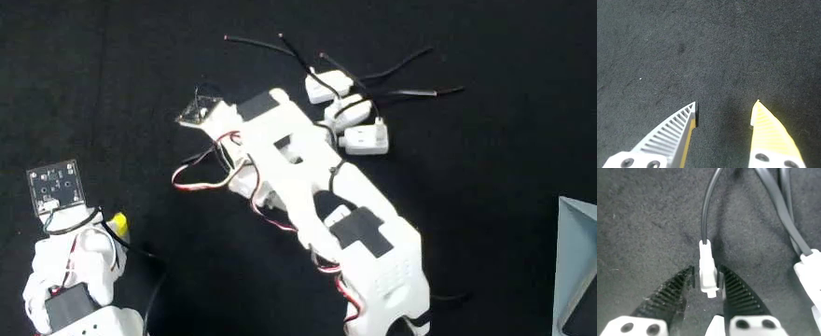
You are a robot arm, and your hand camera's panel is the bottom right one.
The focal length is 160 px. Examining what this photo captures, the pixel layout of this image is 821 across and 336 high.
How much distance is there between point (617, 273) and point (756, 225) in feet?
0.419

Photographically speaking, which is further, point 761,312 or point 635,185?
point 635,185

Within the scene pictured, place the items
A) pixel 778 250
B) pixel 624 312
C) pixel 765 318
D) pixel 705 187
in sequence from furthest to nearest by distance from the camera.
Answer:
pixel 624 312 > pixel 778 250 > pixel 705 187 > pixel 765 318

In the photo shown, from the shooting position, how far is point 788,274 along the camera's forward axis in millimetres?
133

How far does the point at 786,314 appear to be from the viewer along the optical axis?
158 mm

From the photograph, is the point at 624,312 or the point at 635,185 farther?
the point at 624,312

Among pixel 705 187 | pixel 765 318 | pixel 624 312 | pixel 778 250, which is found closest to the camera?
pixel 765 318

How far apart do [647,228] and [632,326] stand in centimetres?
6.9

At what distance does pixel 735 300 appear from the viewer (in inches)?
3.64

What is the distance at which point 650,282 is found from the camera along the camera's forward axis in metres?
0.149

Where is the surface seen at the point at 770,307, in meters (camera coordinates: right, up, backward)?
(0.061, -0.056, -0.155)

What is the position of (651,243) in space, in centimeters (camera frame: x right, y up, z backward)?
(-4.4, 0.5, -12.6)

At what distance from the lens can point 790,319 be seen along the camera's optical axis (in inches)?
6.38

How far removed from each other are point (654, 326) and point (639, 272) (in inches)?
3.08

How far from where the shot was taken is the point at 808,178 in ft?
0.310

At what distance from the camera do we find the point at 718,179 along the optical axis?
9.8 centimetres

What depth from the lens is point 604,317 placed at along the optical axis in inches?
7.21

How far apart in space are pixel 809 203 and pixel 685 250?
92 mm

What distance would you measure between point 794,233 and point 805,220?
18 millimetres

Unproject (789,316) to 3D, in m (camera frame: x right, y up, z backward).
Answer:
(0.082, -0.067, -0.159)

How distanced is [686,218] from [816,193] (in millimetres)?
84

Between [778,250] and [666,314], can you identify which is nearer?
[666,314]

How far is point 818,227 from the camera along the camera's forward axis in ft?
0.361
